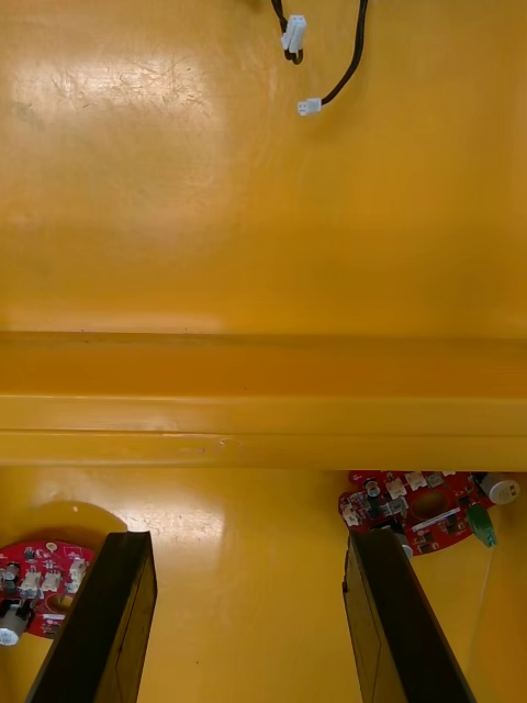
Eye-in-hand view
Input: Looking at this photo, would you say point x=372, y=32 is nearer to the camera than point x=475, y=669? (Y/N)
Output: Y
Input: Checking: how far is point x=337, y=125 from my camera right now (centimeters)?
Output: 18.8 cm
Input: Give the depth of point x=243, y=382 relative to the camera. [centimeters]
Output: 16.5 cm
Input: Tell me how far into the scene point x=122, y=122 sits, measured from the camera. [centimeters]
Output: 18.8 cm
